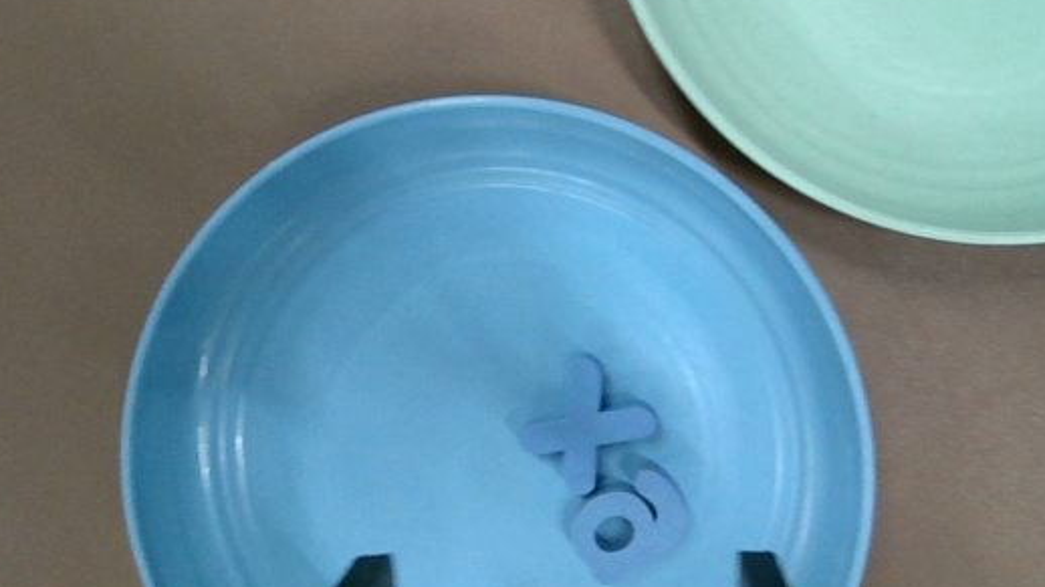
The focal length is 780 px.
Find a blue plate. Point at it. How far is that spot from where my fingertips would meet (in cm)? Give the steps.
Where the fingertips would meet: pixel (566, 580), depth ≈ 16.4 cm
Blue plate: pixel (273, 331), depth ≈ 22.7 cm
Ahead = object depth − fingertip depth = 22.7 − 16.4 = 6.3 cm
Right of the fingertips ≈ -9.0 cm
Down from the fingertips ≈ -4.9 cm
Total distance = √(ahead² + right² + down²) = √(6.3² + (-9.0)² + (-4.9)²) = 12.0 cm
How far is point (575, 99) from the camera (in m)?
0.225
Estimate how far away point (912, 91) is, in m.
0.215
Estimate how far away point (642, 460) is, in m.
0.228
